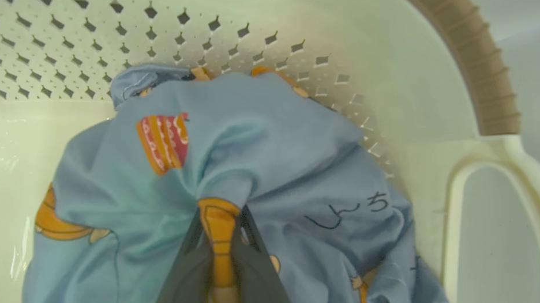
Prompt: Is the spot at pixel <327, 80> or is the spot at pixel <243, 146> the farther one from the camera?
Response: The spot at pixel <327, 80>.

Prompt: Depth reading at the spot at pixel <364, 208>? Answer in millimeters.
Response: 116 millimeters.

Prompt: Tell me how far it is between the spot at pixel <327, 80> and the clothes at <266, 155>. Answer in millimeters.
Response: 56 millimeters.

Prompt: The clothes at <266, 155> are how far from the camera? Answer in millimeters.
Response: 97 millimeters.

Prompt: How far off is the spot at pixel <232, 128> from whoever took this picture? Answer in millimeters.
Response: 94 millimeters.

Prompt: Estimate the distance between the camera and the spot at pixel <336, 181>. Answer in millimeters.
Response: 111 millimeters.

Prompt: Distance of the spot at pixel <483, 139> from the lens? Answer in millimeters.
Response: 108 millimeters.

